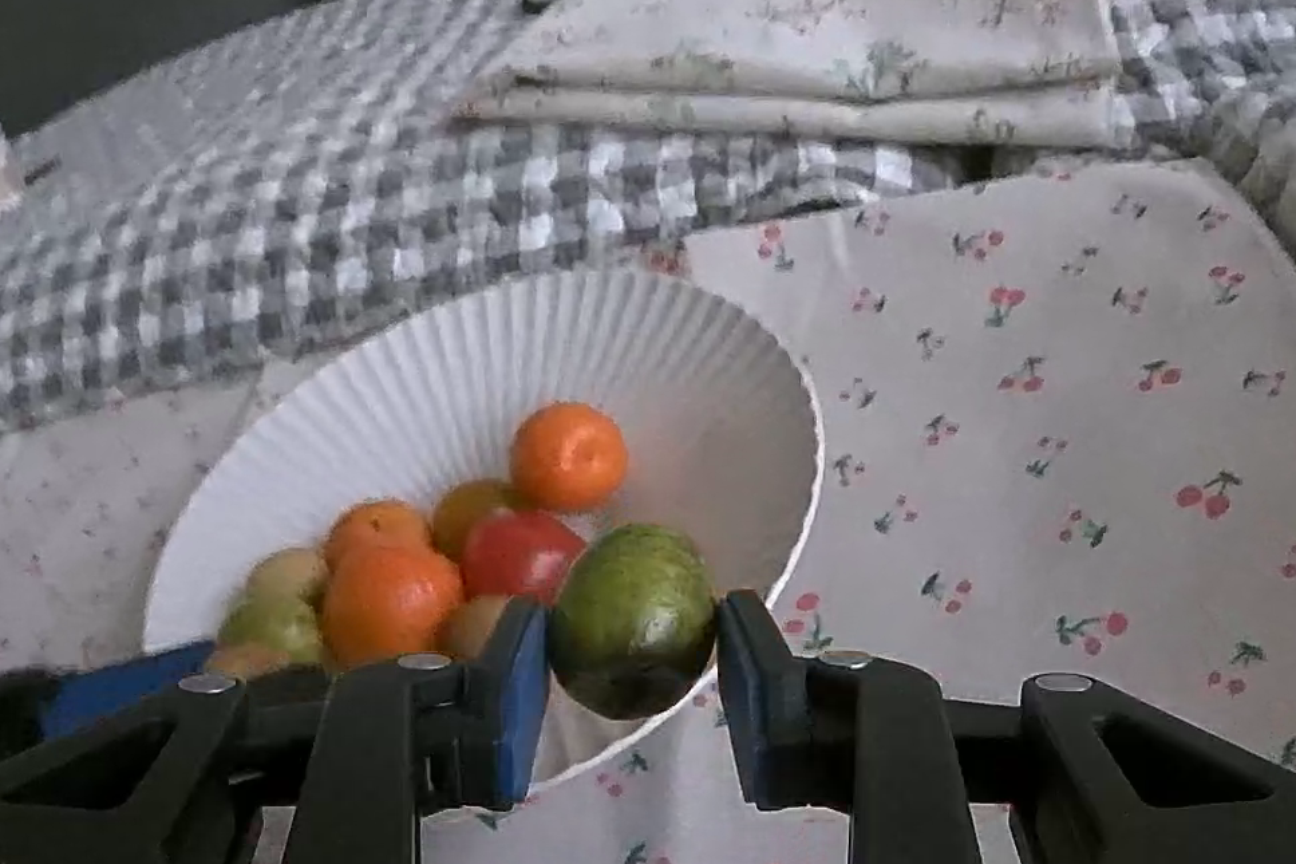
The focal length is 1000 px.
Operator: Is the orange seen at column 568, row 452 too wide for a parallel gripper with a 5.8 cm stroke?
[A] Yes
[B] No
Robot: B
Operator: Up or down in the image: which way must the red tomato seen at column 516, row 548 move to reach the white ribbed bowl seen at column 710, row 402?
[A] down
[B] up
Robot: B
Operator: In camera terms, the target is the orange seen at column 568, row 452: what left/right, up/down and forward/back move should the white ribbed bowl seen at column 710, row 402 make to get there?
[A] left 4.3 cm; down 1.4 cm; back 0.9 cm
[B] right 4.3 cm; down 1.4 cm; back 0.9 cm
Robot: A
